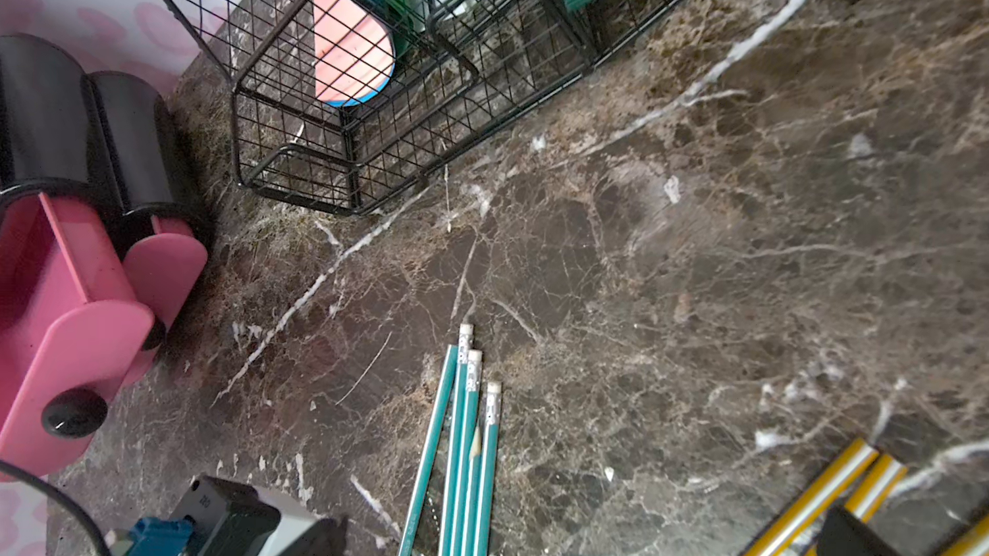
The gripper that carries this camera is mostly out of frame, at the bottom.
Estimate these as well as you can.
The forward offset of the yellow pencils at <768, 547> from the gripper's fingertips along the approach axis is 0.045 meters.
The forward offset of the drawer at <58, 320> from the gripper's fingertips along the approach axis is 0.166 meters.
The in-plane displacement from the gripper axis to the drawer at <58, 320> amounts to 0.306 meters left and 0.045 meters down.
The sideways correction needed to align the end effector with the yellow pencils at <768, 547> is 0.072 meters right.
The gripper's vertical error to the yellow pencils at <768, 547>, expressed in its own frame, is 0.062 meters down.
